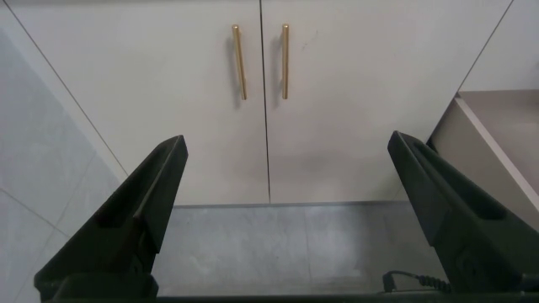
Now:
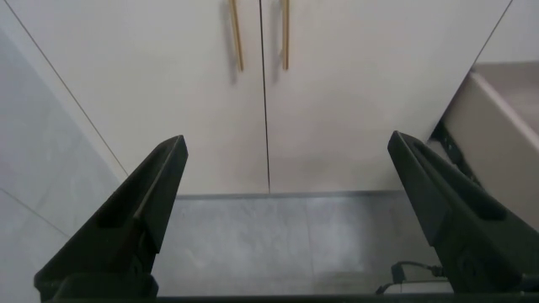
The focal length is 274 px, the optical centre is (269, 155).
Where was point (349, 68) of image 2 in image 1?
[343, 95]
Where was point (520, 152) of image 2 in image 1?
[497, 175]
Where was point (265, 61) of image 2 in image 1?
[266, 88]
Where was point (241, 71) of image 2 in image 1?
[244, 98]
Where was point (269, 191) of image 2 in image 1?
[269, 201]
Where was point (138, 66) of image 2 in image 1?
[149, 94]
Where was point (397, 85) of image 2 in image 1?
[387, 109]
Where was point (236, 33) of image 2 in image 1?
[240, 67]
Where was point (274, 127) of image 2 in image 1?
[275, 145]
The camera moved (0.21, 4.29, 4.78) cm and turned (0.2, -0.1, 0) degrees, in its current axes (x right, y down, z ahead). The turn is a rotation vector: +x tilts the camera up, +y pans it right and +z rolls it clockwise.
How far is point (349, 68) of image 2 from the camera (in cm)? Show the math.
Same point in image 1: (343, 95)
Lens distortion: small
Corrected for the turn = (343, 95) rotated by (-0.2, 0.1, 0) degrees = (343, 96)
Disparity in y = 96 - 68 = 28 px
Pixels from centre = 96 - 155 = -59 px
Depth = (focal length * move down - pixels from centre * move ahead) / disparity = (274 * 4.29 - (-59) * 4.78) / 28 = (1175.46 - (-282.02)) / 28 = 1457.48 / 28 = 52.1 cm
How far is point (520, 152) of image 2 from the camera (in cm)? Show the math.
Same point in image 1: (497, 175)
Lens distortion: small
Corrected for the turn = (497, 175) rotated by (-0.2, 0.1, 0) degrees = (498, 176)
Disparity in y = 176 - 152 = 24 px
Pixels from centre = 176 - 155 = 21 px
Depth = (focal length * move down - pixels from centre * move ahead) / disparity = (274 * 4.29 - 21 * 4.78) / 24 = (1175.46 - 100.38) / 24 = 1075.08 / 24 = 44.8 cm
